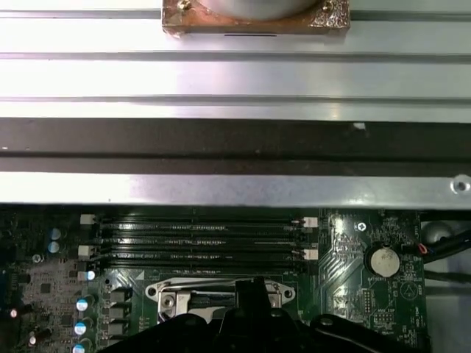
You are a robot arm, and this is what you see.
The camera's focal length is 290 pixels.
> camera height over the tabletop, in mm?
It's 240 millimeters up.
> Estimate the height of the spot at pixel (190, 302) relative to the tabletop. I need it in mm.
Its height is 41 millimeters.
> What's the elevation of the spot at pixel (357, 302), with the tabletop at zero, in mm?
Its height is 35 millimeters.
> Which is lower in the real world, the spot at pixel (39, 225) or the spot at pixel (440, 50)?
It's the spot at pixel (440, 50).
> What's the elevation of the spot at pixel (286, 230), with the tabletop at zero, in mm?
Its height is 35 millimeters.
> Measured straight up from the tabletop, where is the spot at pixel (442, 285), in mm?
Its height is 19 millimeters.
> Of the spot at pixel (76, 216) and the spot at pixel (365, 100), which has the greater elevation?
The spot at pixel (76, 216) is higher.
